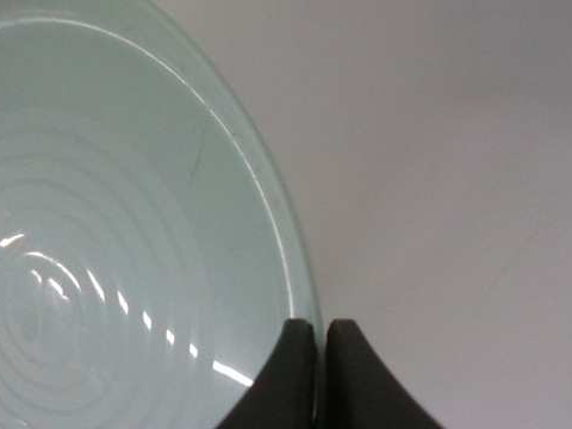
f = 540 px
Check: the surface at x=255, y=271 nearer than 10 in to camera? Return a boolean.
True

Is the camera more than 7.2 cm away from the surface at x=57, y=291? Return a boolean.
True

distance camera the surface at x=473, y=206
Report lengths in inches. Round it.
9 in.

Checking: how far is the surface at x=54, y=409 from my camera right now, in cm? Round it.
16 cm.

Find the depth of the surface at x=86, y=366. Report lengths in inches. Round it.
6 in.

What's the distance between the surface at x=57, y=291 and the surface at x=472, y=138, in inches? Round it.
6 in.

